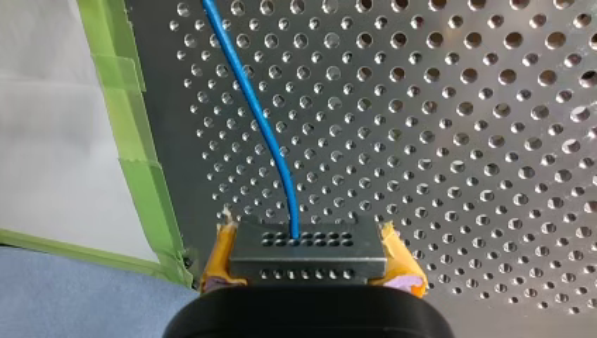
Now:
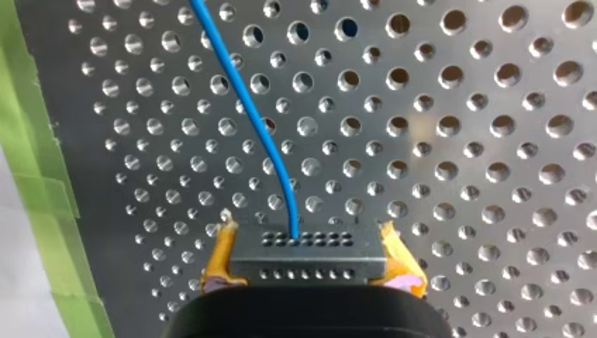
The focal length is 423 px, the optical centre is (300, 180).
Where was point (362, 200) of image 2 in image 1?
[370, 68]
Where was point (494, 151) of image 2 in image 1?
[471, 22]
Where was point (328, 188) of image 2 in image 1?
[344, 59]
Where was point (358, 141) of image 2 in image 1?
[368, 17]
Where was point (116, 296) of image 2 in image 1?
[172, 160]
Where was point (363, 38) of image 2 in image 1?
out of view
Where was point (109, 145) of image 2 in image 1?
[172, 27]
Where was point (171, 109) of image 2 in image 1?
out of view
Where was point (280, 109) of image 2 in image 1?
out of view
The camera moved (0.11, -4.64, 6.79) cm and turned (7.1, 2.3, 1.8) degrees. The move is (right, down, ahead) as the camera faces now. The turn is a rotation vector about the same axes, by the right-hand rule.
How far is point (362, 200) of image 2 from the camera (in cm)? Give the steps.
Same point in image 1: (370, 68)
Lens distortion: small
Without the rotation = (370, 68) rotated by (-7.1, -2.3, -1.8) degrees = (349, 121)
Disparity in y = 121 − 200 = -79 px
Pixels from centre = 121 − 180 = -59 px
Depth = (focal length × move down − pixels from centre × move ahead) / disparity = (423 × (-4.64) − (-59) × 6.79) / (-79) = (-1962.72 − (-400.61)) / (-79) = -1562.11 / (-79) = 19.8 cm
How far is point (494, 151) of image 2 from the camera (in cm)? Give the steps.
Same point in image 1: (471, 22)
Lens distortion: small
Without the rotation = (471, 22) rotated by (-7.1, -2.3, -1.8) degrees = (442, 77)
Disparity in y = 77 − 151 = -74 px
Pixels from centre = 77 − 180 = -103 px
Depth = (focal length × move down − pixels from centre × move ahead) / disparity = (423 × (-4.64) − (-103) × 6.79) / (-74) = (-1962.72 − (-699.37)) / (-74) = -1263.35 / (-74) = 17.1 cm
